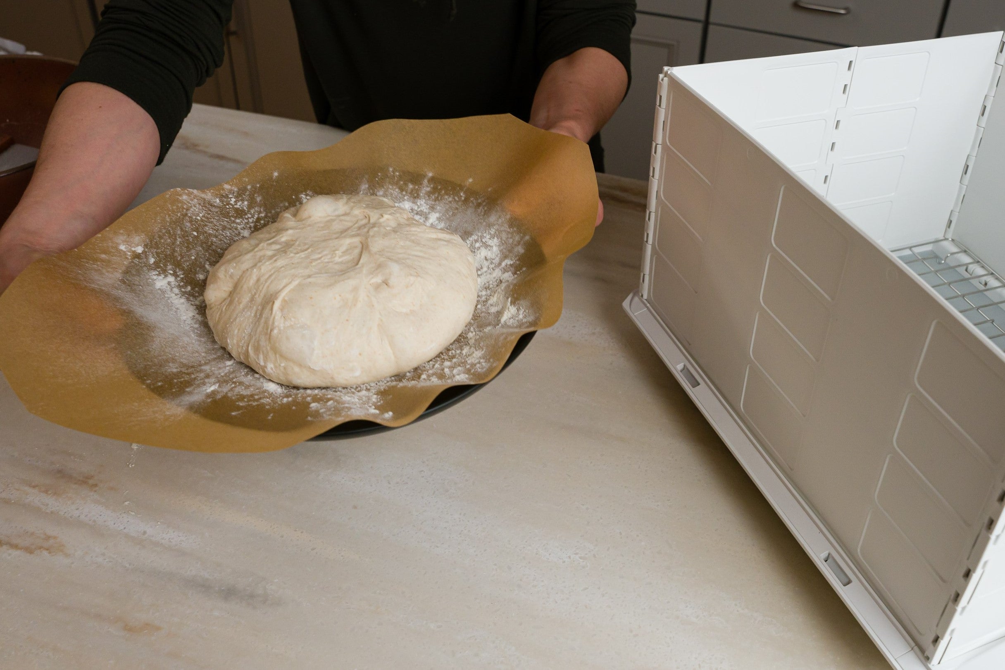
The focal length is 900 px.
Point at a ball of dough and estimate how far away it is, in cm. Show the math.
Pixel: (342, 293)
Endpoints: (207, 309), (476, 277)
Apparent size = sqrt((476 - 207)^2 + (309 - 277)^2) = 271 px
Physical size ≈ 21.5 cm
Depth = focal length * physical size / apparent size = 900 * 21.5 / 271 = 71.4 cm
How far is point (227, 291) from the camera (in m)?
0.736
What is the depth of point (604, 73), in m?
1.003
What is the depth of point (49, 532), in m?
0.644
